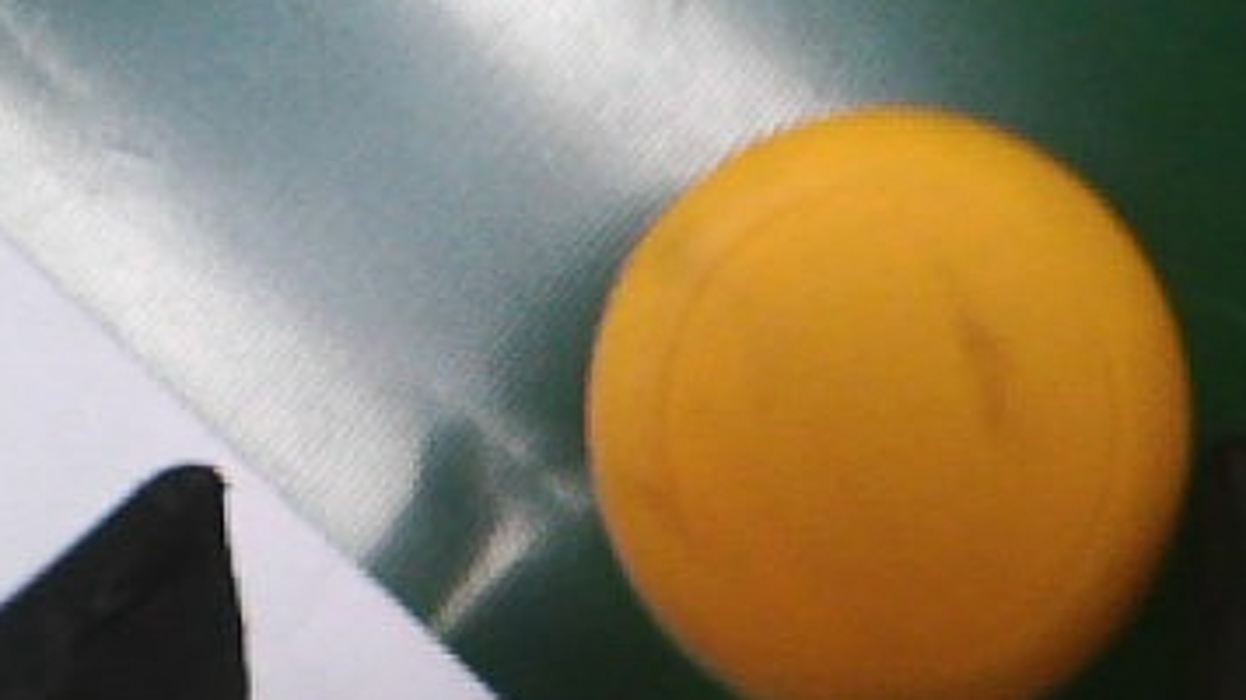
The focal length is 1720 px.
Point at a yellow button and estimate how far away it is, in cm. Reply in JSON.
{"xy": [894, 400], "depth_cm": 11.3}
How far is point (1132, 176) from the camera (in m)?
0.18
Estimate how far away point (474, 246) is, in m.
0.18
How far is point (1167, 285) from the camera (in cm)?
18.0
